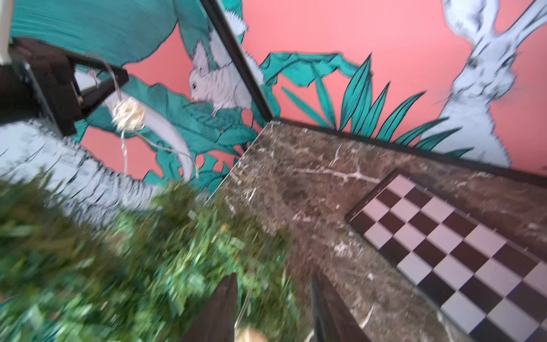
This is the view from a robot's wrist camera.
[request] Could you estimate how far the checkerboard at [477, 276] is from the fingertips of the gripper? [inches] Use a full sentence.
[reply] From the end effector fingertips to the checkerboard at [477, 276] it is 13.2 inches.
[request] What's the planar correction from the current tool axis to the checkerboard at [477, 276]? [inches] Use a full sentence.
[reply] To center the checkerboard at [477, 276] on the tool axis, the gripper moves 11.0 inches right and 5.6 inches down.
